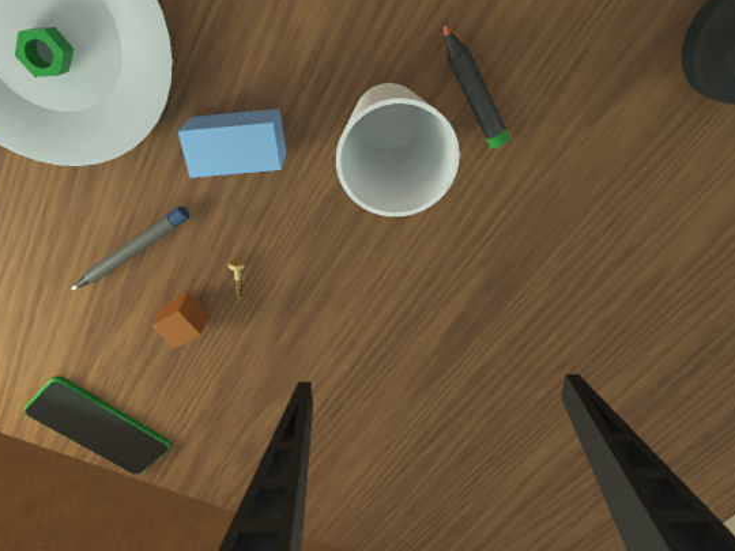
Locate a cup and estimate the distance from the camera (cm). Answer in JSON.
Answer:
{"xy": [396, 153], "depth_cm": 43.1}

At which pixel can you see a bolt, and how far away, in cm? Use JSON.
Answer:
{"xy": [237, 272], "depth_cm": 49.1}

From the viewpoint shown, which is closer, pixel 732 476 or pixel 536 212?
pixel 536 212

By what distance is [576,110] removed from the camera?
43.0 cm

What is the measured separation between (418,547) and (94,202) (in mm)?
605

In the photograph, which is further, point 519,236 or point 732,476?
point 732,476

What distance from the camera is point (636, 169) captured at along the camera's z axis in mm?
458

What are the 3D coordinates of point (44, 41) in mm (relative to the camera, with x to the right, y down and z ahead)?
(-235, -170, 372)

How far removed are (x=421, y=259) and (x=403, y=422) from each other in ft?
0.71

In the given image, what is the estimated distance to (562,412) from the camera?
610 mm

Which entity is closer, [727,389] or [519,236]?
[519,236]

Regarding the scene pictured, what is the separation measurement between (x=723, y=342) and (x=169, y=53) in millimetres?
591

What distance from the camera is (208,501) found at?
0.68 meters

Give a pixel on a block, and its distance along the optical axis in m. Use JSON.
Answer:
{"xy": [233, 143], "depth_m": 0.395}

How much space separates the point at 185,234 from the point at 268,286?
9.1 cm

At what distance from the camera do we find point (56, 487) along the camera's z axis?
647mm

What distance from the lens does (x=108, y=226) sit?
0.47 m

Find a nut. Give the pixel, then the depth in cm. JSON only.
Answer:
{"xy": [33, 57], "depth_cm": 38.5}

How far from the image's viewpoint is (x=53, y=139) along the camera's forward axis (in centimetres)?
41.9

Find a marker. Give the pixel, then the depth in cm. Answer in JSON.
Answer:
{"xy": [475, 91], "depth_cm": 40.3}

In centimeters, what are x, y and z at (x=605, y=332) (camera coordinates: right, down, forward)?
(24.2, 5.8, 55.1)

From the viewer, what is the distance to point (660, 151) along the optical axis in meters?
0.45
